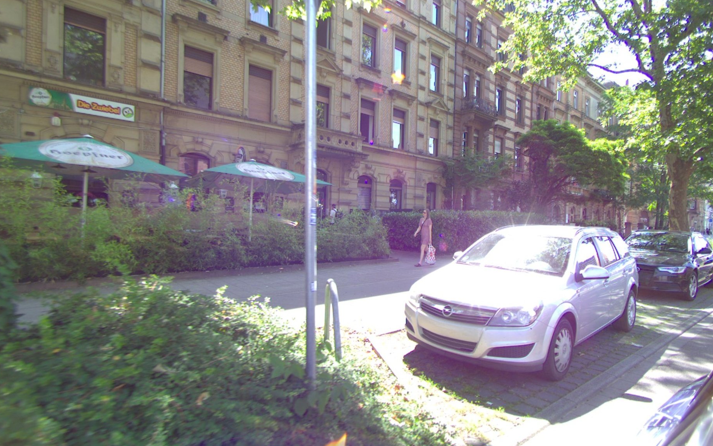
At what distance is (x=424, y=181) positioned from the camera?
22.7m

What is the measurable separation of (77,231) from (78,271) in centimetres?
72

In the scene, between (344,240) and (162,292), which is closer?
(162,292)

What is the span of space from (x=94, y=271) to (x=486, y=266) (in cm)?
738

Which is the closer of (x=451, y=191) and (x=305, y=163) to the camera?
(x=305, y=163)

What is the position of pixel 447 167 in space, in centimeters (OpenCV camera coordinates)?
(557, -326, 2351)

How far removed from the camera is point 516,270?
14.1 feet

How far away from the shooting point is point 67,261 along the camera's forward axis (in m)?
7.05

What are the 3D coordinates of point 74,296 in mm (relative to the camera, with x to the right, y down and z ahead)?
(-4643, 1161, 6381)

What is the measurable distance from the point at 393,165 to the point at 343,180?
3.74 meters

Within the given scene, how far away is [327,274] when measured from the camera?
378 inches

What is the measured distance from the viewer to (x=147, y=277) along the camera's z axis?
789cm

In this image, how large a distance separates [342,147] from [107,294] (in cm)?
1216

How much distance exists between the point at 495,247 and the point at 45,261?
7482 mm

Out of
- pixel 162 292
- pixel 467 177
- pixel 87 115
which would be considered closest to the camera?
pixel 162 292

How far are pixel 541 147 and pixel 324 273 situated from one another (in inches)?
624

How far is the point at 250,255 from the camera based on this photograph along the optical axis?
9.46 m

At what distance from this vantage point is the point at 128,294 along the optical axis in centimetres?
665

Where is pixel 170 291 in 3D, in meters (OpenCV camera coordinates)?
(-3.37, 1.19, 7.02)

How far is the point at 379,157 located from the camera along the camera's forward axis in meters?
20.4

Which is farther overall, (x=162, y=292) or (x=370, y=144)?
(x=370, y=144)

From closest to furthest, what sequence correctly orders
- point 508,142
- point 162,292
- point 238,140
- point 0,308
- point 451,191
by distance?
point 0,308 < point 162,292 < point 238,140 < point 451,191 < point 508,142

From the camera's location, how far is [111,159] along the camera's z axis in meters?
8.98
